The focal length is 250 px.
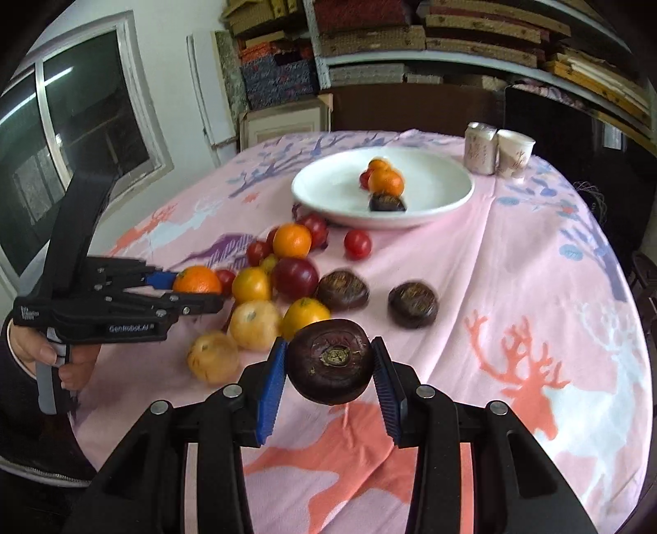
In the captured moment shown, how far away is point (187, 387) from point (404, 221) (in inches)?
10.06

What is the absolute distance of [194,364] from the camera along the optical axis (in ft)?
0.515

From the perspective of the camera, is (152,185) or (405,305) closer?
(405,305)

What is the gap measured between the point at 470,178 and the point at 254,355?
1.104 feet

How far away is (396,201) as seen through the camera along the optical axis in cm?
27.3

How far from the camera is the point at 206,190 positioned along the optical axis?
19.17 inches

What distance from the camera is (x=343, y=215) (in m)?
0.253

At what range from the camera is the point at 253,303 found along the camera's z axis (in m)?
0.193

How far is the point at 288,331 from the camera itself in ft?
0.581

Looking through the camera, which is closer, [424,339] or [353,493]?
[353,493]

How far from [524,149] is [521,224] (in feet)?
0.556

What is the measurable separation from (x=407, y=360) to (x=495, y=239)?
18.3 cm

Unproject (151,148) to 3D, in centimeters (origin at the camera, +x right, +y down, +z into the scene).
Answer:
(-101.1, -74.0, 101.9)

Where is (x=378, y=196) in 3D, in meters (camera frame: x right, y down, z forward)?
(0.056, -0.097, 0.280)

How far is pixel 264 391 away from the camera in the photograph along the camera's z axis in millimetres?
75

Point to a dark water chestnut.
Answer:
(329, 360)

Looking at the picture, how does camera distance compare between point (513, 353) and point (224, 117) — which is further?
point (224, 117)

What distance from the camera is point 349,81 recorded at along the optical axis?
3.346ft
